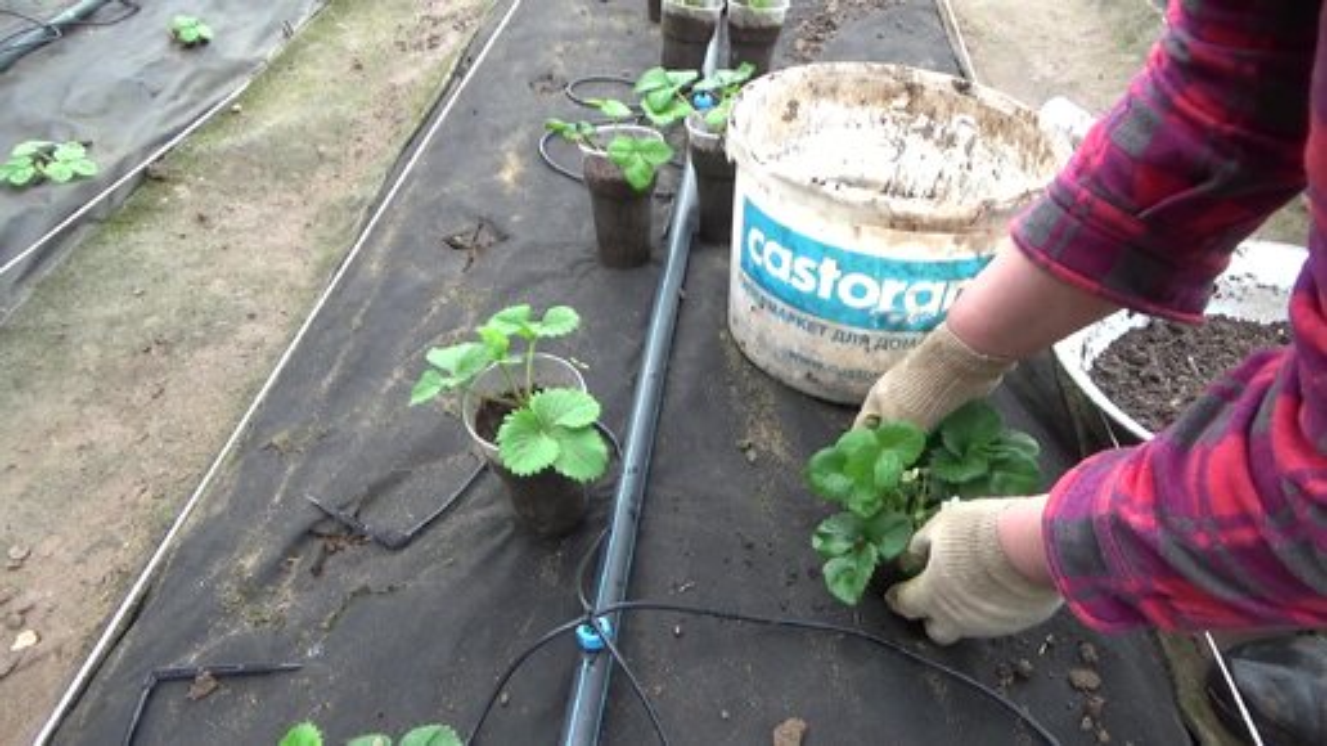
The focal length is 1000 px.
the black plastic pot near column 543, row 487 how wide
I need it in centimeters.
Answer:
10.5
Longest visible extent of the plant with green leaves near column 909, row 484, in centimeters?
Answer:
18.2
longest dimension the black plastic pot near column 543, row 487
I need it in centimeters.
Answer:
15.7
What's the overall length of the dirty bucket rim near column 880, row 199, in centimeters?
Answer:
27.0
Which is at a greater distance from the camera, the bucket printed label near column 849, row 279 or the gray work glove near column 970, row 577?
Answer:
bucket printed label
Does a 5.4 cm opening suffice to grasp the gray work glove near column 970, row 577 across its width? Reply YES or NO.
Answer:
NO.
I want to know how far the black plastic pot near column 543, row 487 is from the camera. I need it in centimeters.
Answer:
85.2
